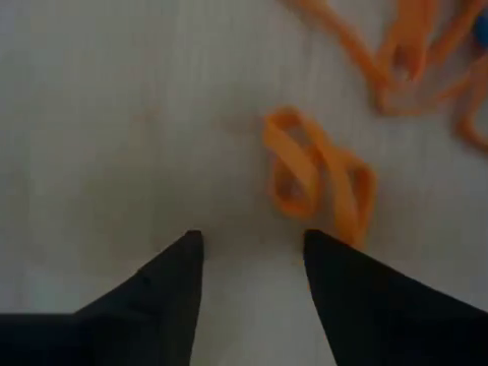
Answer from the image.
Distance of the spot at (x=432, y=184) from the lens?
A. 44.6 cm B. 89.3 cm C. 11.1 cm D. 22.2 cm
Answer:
C
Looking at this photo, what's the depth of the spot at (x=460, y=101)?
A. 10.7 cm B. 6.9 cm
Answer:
A
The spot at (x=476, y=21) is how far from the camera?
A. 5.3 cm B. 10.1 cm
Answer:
B
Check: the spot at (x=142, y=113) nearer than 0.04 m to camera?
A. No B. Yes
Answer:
A
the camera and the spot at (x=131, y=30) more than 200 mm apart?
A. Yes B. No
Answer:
B
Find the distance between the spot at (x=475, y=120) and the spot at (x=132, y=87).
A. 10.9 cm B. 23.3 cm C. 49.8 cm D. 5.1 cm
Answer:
A
